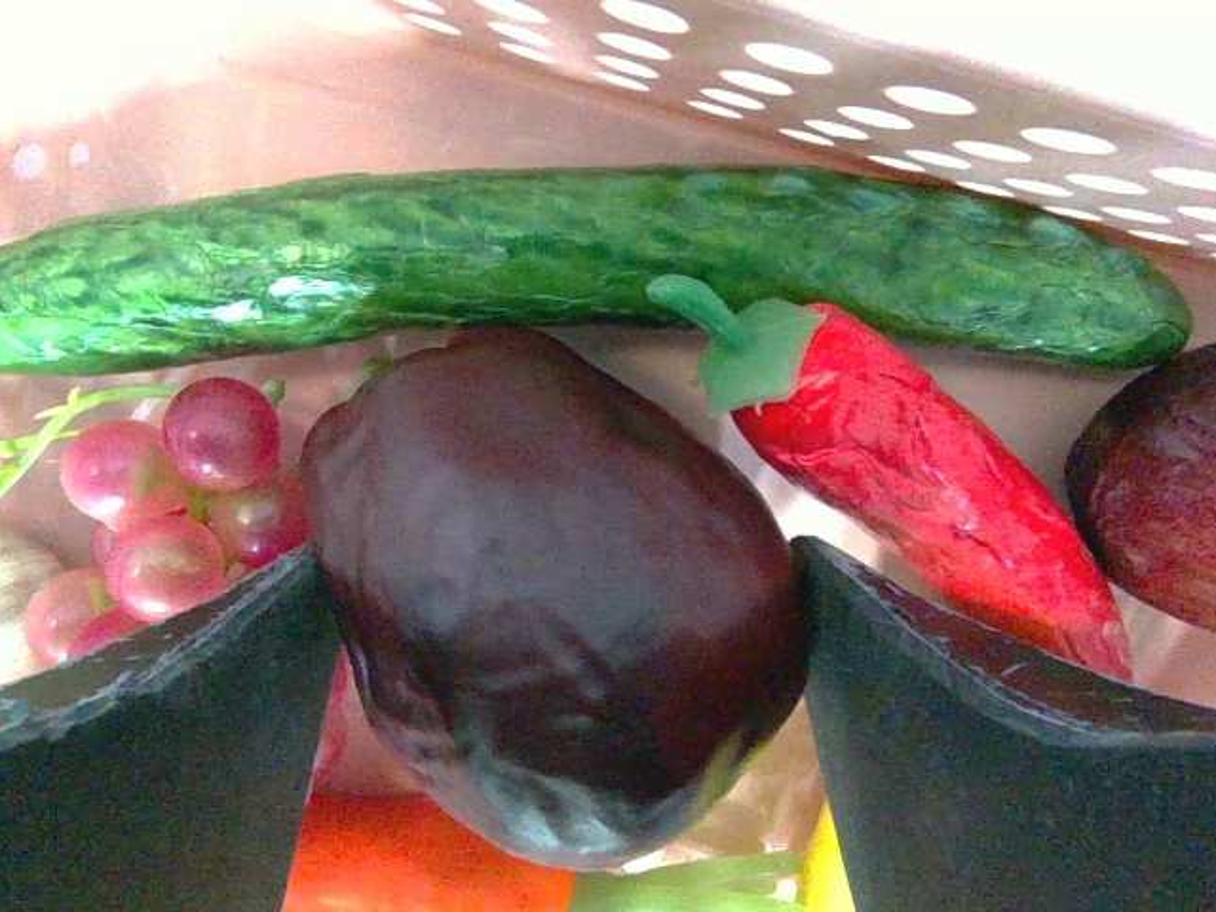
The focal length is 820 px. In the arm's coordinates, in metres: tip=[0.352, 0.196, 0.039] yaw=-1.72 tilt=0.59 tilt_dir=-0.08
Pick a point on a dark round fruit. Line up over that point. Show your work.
Dark round fruit: pixel (553, 570)
Where the gripper would land: (564, 553)
Gap right in the image ≈ 0.001 m
Gap up in the image ≈ 0.015 m, after correcting for the viewing angle (in raw pixels, the point is below the landing spot)
Image right, in the arm's axes = (cos(yaw), sin(yaw)) = (cos(-1.72), sin(-1.72)) = (-0.149, -0.989)
Image up, in the arm's axes = (-sin(yaw), cos(yaw)) = (0.989, -0.149)
Move = gap right × image right + gap up × image up = 0.001 × (-0.149, -0.989) + 0.015 × (0.989, -0.149) = (0.015, -0.003) m
New position = tip + move = (0.352, 0.196) + (0.015, -0.003) = (0.367, 0.193) m
Distance to move = √(0.015² + (-0.003)²) = 0.015 m
Lined up before moving (within 0.02 m)? 0.015 < 0.02, so yes
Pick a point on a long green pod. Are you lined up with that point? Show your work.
Long green pod: pixel (515, 257)
Where the gripper would land: (564, 553)
Gap right in the image ≈ -0.007 m
Gap up in the image ≈ 0.053 m
Image right, in the arm's axes = (cos(yaw), sin(yaw)) = (cos(-1.72), sin(-1.72)) = (-0.149, -0.989)
Image up, in the arm's axes = (-sin(yaw), cos(yaw)) = (0.989, -0.149)
Move = gap right × image right + gap up × image up = -0.007 × (-0.149, -0.989) + 0.053 × (0.989, -0.149) = (0.053, -0.001) m
New position = tip + move = (0.352, 0.196) + (0.053, -0.001) = (0.405, 0.195) m
Distance to move = √(0.053² + (-0.001)²) = 0.053 m
Lined up (within 0.02 m)? 0.053 ≥ 0.02, so no
